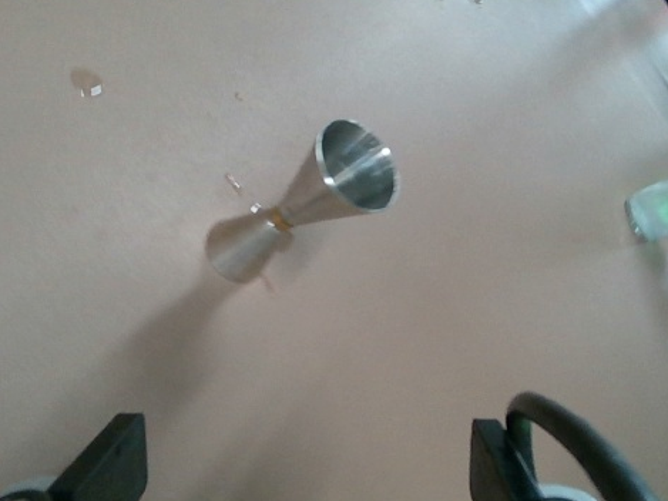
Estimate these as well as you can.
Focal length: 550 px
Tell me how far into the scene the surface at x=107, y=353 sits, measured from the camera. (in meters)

Maybe 0.270 m.

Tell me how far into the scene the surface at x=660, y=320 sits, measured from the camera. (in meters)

Maybe 0.701 m.

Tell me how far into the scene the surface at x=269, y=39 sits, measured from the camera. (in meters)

Maybe 0.428 m.

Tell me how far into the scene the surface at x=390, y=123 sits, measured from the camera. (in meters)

Maybe 0.489 m.

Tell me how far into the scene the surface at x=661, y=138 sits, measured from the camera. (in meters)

Maybe 1.018 m.

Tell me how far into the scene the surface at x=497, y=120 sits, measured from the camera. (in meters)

Maybe 0.623 m.

